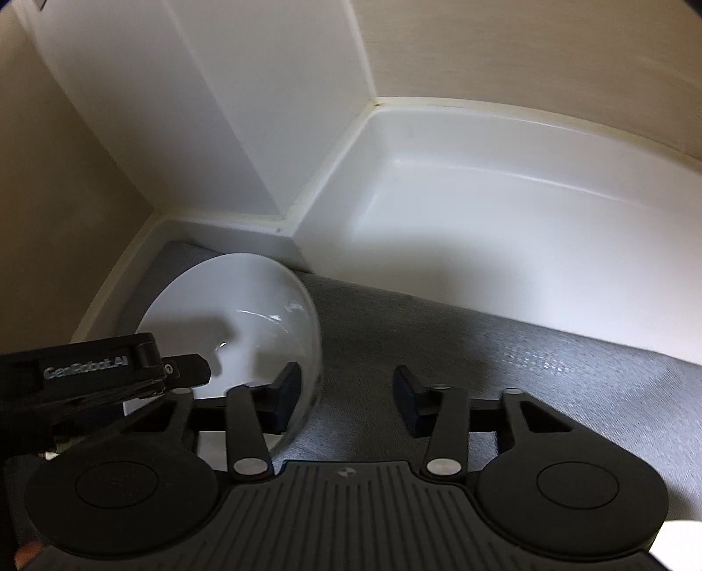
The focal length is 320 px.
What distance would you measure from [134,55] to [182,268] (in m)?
0.170

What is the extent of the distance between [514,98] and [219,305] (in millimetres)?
241

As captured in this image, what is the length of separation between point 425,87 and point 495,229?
0.395 feet

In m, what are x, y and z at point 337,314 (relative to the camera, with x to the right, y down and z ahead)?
(-0.005, 0.012, 0.197)

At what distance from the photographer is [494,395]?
15.0cm

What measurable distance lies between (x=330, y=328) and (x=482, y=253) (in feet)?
0.357

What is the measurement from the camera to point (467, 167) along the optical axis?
0.242m

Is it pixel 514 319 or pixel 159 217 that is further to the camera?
pixel 159 217

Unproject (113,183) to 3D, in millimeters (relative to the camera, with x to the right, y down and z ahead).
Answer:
(-189, -90, 210)

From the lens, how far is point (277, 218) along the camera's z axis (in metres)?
0.199

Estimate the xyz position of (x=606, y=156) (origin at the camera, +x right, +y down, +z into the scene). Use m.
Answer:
(0.191, -0.101, 0.170)

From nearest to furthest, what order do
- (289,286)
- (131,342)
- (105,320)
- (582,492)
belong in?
(582,492) < (131,342) < (289,286) < (105,320)

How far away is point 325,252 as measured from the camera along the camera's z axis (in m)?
0.231

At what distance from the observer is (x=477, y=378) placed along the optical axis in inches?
6.22

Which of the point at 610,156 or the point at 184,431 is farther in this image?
the point at 610,156

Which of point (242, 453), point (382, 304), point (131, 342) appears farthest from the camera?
point (382, 304)

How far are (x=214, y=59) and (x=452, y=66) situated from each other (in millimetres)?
163

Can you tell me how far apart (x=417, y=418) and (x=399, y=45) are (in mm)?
239

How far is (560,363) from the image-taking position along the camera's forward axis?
5.76 inches

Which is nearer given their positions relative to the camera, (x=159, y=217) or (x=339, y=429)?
(x=339, y=429)

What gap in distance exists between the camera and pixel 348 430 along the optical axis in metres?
0.163

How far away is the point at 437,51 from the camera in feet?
0.595

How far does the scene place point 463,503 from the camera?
46mm
